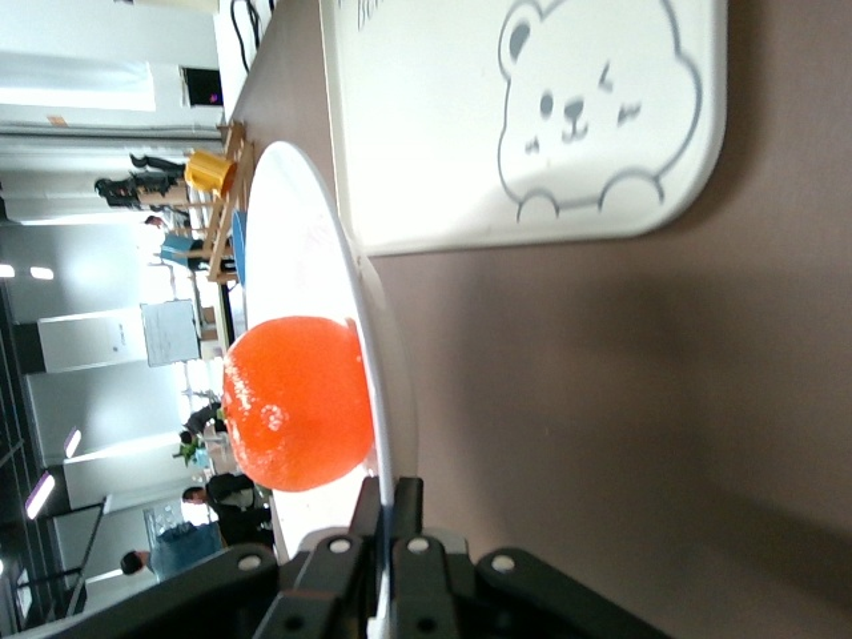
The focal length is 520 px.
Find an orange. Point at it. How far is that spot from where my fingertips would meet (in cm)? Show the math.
Where the fingertips would meet: at (395, 509), depth: about 16.4 cm
Orange: at (294, 400), depth: about 20.3 cm
Forward = object depth - fingertip depth = 20.3 - 16.4 = 3.9 cm
Right of the fingertips: about -4.2 cm
Down from the fingertips: about -2.9 cm
Distance = sqrt(forward^2 + right^2 + down^2) = sqrt(3.9^2 + (-4.2)^2 + (-2.9)^2) = 6.4 cm
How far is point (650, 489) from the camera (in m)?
0.203
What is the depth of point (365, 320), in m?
0.161
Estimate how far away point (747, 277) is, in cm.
15.7
